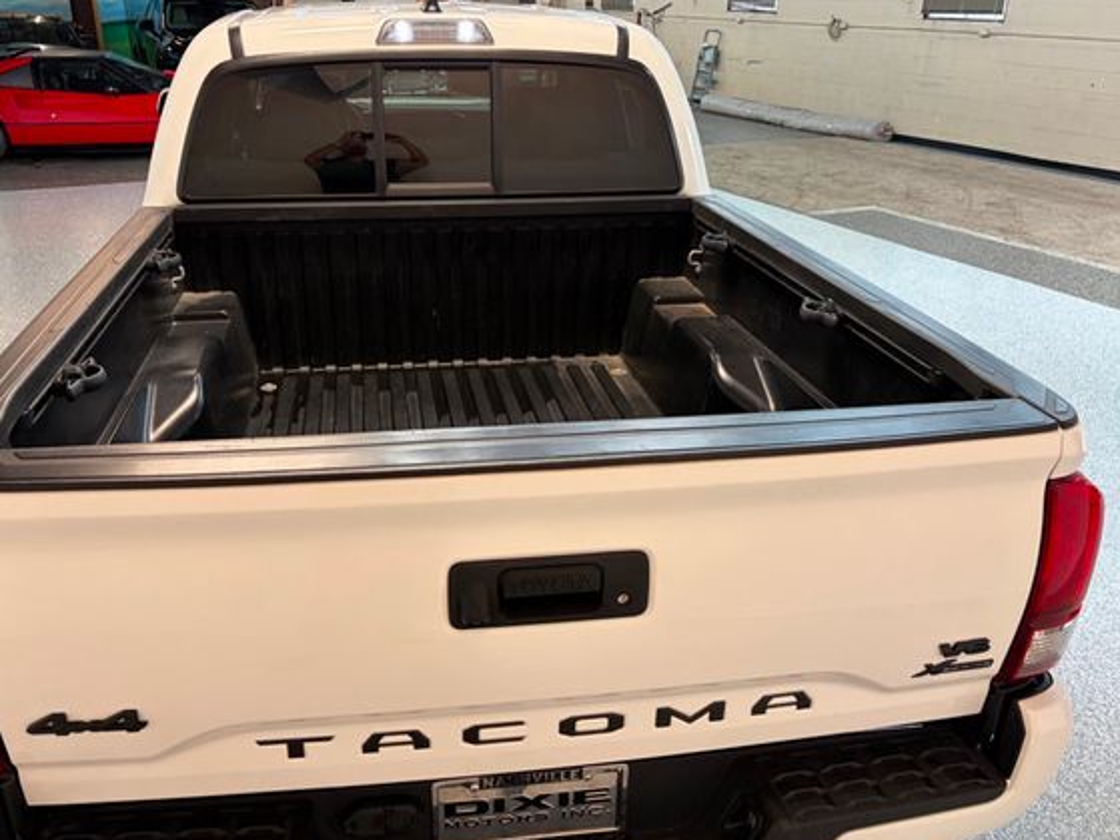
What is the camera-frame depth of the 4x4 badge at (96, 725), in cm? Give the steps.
Edges: (27, 726), (147, 720)
Physical size parallel to the image plane ≈ 16.5 cm
Size in pixels = √((147 - 27)² + (726 - 720)²) = 120 px
Focal length ≈ 960 px
Depth = focal length × physical size / size in pixels = 960 × 16.5 / 120 = 132.0 cm
